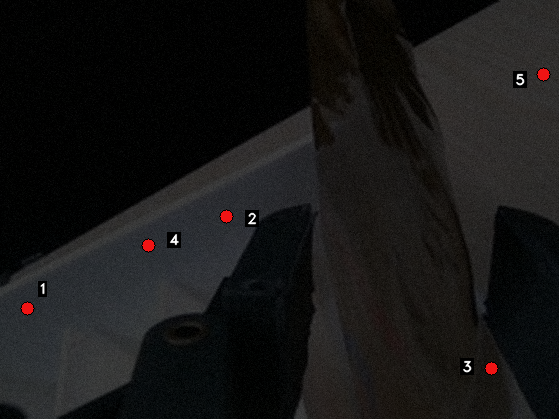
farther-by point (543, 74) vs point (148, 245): 7.7 centimetres
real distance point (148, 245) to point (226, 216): 3.7 centimetres
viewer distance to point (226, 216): 23.8 centimetres
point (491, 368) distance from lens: 16.1 centimetres
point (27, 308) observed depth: 25.2 centimetres
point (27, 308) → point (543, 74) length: 32.4 centimetres
